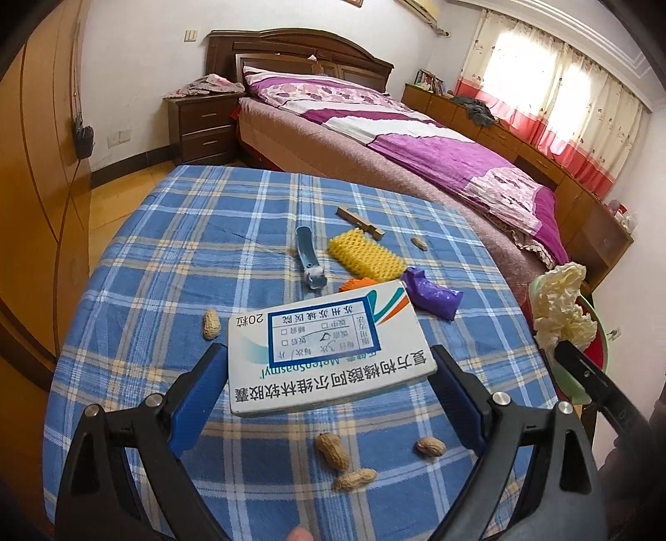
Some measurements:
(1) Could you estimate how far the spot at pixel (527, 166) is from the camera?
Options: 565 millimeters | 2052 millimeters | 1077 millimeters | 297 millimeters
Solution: 2052 millimeters
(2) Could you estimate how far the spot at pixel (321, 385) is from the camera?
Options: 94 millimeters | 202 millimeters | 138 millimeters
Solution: 94 millimeters
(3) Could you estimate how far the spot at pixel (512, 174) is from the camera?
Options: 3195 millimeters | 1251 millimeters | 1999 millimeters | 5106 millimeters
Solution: 1251 millimeters
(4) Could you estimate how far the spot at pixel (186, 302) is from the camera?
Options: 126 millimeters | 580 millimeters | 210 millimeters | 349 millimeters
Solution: 210 millimeters
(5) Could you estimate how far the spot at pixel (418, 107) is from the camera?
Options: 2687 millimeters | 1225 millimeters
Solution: 2687 millimeters
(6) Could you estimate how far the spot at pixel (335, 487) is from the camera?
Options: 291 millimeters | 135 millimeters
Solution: 135 millimeters
